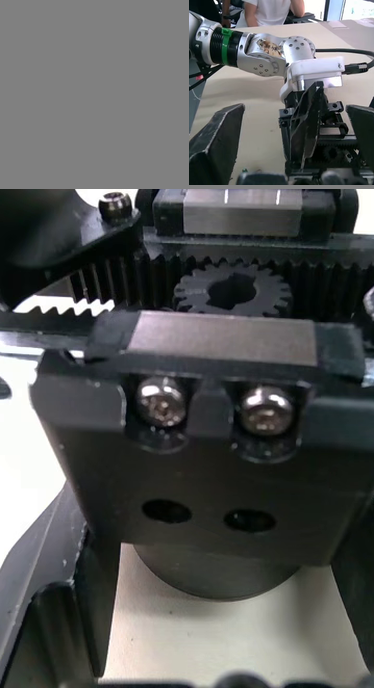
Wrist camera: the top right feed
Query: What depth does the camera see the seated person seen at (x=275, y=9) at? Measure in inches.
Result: 44.4 in
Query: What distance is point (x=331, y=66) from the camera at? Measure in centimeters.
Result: 13.5 cm
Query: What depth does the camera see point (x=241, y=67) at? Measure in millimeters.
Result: 233 mm
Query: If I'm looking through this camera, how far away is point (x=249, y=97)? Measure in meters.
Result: 0.273 m
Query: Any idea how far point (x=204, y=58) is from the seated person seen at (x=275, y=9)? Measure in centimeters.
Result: 107.2 cm
